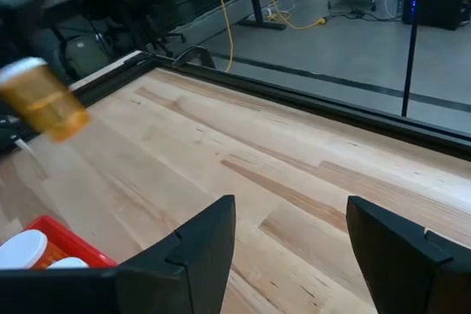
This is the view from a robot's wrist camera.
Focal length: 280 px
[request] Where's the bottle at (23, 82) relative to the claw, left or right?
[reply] left
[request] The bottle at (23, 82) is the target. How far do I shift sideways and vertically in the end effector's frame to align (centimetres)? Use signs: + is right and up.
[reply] -21.4, 3.2
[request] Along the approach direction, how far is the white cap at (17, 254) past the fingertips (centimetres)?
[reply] 9.8
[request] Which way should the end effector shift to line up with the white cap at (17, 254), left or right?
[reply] left
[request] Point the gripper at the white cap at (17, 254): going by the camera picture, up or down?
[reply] down
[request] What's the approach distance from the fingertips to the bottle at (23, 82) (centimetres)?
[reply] 14.3
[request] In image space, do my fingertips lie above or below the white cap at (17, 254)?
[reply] above
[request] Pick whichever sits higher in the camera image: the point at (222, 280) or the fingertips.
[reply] the fingertips
